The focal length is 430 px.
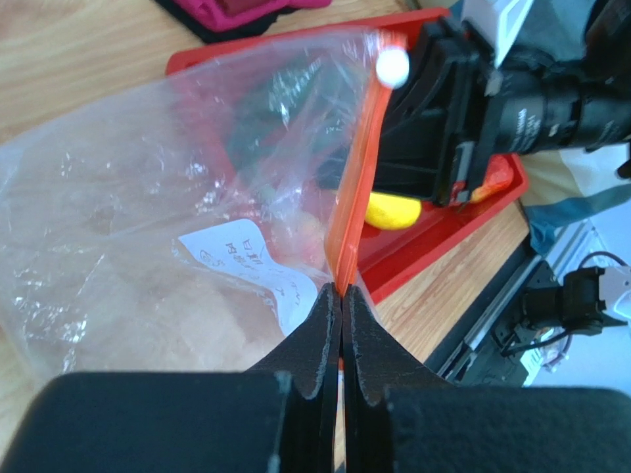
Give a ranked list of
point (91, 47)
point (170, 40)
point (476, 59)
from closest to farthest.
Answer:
point (476, 59), point (91, 47), point (170, 40)

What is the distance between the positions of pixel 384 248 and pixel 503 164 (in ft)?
0.708

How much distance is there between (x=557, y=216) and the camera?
0.693 metres

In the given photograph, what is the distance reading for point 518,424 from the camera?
0.029 meters

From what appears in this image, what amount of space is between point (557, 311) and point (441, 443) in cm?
67.7

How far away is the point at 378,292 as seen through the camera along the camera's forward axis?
0.435 m

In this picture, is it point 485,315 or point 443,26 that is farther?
point 485,315

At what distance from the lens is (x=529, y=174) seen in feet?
2.187

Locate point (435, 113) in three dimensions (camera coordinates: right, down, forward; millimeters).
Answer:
(70, -71, 245)

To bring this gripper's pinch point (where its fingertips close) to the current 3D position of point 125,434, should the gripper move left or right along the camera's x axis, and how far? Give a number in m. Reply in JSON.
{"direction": "left", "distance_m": 0.023}

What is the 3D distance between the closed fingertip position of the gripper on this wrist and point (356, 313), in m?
0.038

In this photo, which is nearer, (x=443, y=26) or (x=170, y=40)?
(x=443, y=26)

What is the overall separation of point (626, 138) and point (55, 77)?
0.465 m

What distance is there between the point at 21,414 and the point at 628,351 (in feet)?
3.185

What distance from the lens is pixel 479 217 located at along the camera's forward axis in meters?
0.539

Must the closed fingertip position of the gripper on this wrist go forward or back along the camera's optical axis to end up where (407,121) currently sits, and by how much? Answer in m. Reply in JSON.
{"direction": "forward", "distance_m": 0.102}

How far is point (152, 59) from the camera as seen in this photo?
452 mm

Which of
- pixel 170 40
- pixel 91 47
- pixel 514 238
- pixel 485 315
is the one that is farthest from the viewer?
pixel 514 238

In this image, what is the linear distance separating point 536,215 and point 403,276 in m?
0.389

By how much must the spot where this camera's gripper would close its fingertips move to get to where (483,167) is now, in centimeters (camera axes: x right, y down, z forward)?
(9.4, -6.3, 10.7)

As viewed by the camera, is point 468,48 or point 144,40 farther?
point 144,40

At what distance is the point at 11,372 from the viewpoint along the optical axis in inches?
13.49

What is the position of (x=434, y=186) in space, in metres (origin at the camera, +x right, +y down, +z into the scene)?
(0.080, -0.033, 0.279)

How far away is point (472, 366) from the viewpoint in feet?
1.917

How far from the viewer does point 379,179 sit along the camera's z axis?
289mm

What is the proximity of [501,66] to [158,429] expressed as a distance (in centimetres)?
27.3

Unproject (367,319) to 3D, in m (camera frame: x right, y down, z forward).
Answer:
(0.013, 0.021, 0.106)
